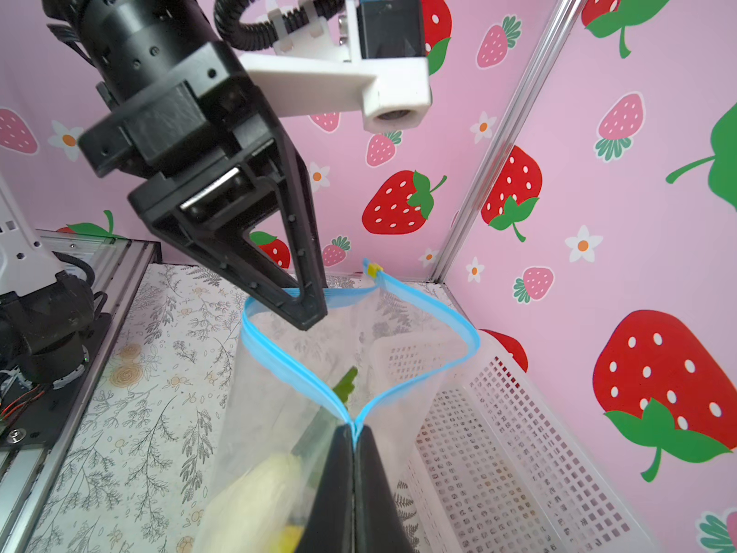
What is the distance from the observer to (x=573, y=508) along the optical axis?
0.447 m

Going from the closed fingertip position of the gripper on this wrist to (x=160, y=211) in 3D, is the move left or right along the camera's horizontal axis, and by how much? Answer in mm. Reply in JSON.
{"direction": "left", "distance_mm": 75}

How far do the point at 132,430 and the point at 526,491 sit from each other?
0.562 meters

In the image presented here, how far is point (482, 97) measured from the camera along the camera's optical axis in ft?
2.214

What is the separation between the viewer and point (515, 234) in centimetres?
71.3

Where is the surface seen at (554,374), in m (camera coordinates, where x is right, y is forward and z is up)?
(0.352, 0.612, -0.174)

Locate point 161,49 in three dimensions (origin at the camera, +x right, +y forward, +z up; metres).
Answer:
(-0.085, 0.121, 0.087)

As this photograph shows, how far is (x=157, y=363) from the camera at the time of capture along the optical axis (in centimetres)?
46.0

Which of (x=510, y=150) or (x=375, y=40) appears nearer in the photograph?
(x=375, y=40)

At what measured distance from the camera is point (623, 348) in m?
0.516

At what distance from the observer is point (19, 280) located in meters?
0.306

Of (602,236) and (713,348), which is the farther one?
(602,236)

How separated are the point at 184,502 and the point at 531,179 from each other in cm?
78.9

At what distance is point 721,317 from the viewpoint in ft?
1.378

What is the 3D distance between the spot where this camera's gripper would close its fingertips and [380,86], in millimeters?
136

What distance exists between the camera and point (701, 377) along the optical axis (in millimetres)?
433

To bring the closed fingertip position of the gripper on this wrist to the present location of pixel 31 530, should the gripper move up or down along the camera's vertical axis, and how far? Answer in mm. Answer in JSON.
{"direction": "down", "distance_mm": 190}

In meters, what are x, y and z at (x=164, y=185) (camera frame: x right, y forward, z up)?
(-0.079, 0.115, 0.033)

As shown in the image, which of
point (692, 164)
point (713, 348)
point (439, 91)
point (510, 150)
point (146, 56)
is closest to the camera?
point (146, 56)

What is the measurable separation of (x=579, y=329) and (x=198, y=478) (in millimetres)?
635

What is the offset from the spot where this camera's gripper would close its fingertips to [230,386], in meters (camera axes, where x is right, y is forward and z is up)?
(-0.208, 0.374, -0.109)

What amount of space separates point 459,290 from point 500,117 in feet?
1.336

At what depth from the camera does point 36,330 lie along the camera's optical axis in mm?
322

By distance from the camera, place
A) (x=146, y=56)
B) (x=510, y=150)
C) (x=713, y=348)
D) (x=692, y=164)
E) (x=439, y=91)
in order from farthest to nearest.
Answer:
(x=510, y=150), (x=439, y=91), (x=692, y=164), (x=713, y=348), (x=146, y=56)

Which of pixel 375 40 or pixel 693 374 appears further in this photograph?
pixel 693 374

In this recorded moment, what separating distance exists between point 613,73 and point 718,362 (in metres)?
0.450

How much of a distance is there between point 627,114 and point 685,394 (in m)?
0.407
